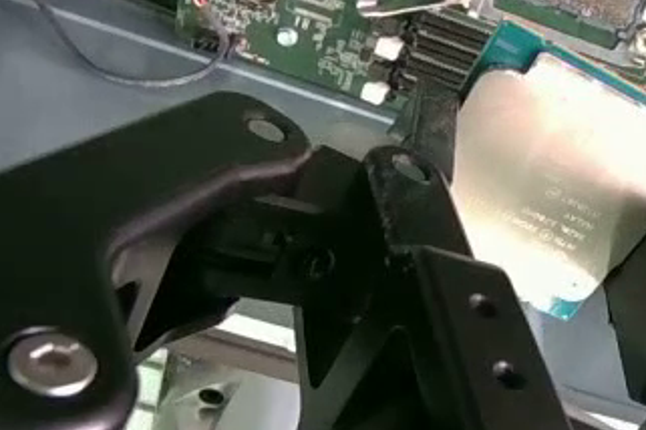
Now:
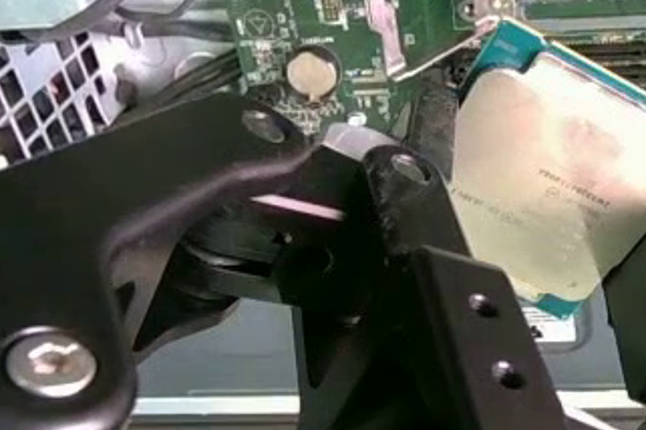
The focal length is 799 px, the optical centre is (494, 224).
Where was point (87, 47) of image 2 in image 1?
out of view
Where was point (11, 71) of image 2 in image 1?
out of view
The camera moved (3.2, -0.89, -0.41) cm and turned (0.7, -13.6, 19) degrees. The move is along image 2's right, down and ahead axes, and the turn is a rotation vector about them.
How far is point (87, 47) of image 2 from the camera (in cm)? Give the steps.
Same point in image 1: out of view, so can't triangulate
Depth by eye ≈ 32.5 cm
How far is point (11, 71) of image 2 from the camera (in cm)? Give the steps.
Same point in image 1: out of view, so can't triangulate
Depth by eye ≈ 27.6 cm
